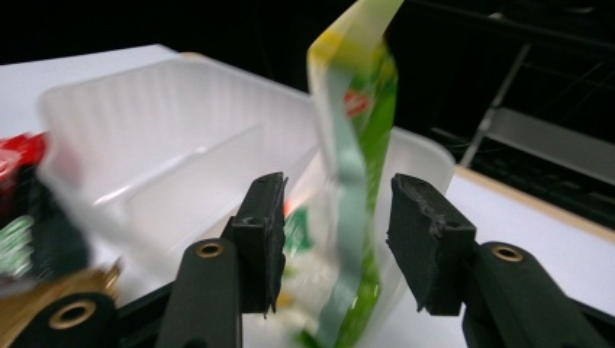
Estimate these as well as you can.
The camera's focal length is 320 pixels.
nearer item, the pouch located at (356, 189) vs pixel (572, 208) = the pouch located at (356, 189)
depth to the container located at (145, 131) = 0.259 metres
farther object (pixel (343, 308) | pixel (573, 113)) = pixel (573, 113)
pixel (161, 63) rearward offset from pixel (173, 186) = 0.053 metres
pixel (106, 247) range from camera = 0.217 metres
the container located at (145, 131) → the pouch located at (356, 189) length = 0.211 metres
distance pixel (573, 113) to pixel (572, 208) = 0.466 metres
